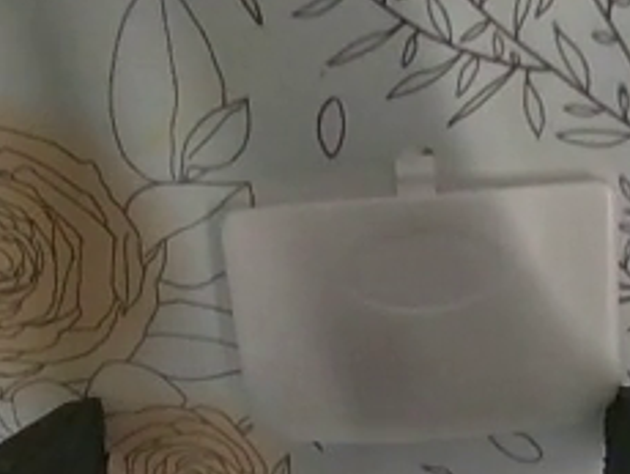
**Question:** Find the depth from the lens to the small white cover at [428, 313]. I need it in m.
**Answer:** 0.143 m.

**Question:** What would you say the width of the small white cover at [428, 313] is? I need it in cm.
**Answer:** 5.0 cm.

